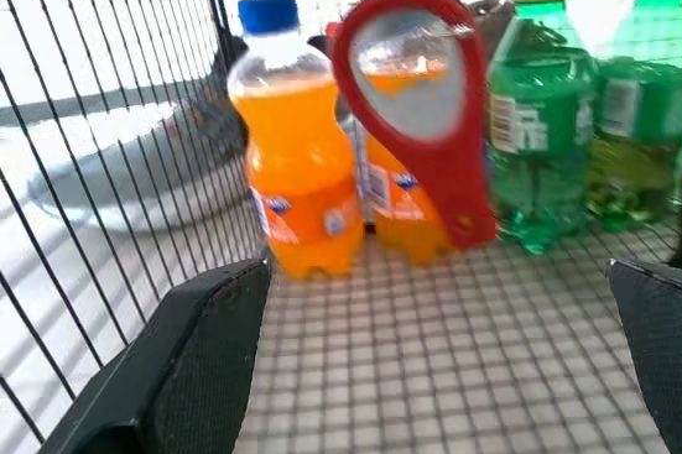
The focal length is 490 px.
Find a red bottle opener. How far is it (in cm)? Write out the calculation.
Location: (447, 163)
Edge pixels: (360, 121), (481, 112)
Apparent size = sqrt((481 - 360)**2 + (121 - 112)**2) = 121 px
Physical size ~ 6.7 cm
Distance from the camera = focal length * physical size / apparent size = 490 * 6.7 / 121 = 27.1 cm
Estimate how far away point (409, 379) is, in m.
0.241
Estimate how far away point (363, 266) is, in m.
0.330
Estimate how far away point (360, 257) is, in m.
0.339
